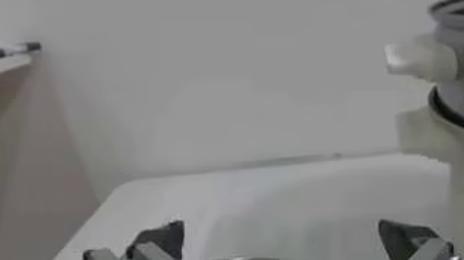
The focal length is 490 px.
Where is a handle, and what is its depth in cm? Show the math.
Pixel: (421, 58)
Opposite edges: (386, 58), (457, 58)
Apparent span = 457 - 386 = 71 px
Real span ~ 4.9 cm
Distance = focal length * real span / apparent span = 490 * 4.9 / 71 = 33.8 cm
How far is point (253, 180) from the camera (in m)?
0.66
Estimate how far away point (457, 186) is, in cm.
36.1
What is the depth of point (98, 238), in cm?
56.5
